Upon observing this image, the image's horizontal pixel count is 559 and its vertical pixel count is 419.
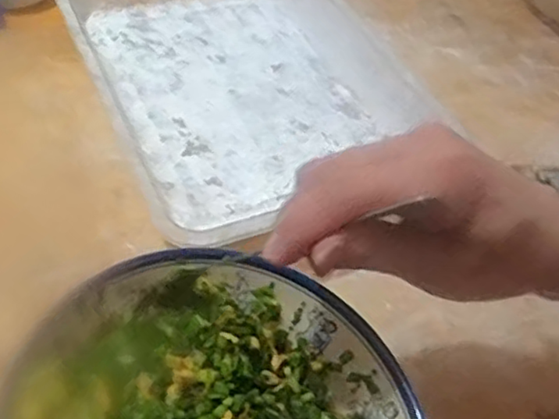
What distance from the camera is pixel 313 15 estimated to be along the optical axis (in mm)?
590

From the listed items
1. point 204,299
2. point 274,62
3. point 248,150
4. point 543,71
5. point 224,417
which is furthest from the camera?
point 543,71

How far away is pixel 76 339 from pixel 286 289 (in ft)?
0.36

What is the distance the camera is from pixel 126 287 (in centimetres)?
32.0

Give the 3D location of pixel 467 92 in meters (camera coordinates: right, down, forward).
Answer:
(0.166, -0.107, 0.580)

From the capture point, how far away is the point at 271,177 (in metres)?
0.47

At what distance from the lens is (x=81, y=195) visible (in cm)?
43.4

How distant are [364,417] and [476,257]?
0.10 meters

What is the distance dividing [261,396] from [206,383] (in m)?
0.03

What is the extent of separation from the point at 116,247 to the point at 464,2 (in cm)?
48.5

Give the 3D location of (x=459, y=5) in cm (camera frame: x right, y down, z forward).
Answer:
(19.2, -22.1, 68.5)

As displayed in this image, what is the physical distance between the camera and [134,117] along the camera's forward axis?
18.87 inches

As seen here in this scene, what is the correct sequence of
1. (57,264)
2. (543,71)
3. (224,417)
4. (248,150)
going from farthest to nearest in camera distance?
(543,71), (248,150), (57,264), (224,417)

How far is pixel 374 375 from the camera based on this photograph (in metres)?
0.32

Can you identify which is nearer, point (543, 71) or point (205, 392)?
point (205, 392)

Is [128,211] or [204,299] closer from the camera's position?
[204,299]

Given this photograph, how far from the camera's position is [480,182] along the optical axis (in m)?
0.25

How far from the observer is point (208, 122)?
1.615 ft

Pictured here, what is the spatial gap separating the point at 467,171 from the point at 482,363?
0.653 feet

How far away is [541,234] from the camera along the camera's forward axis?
0.902ft

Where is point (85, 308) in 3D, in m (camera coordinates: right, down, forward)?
(-0.097, 0.049, 0.311)

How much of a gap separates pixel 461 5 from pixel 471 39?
0.06 metres
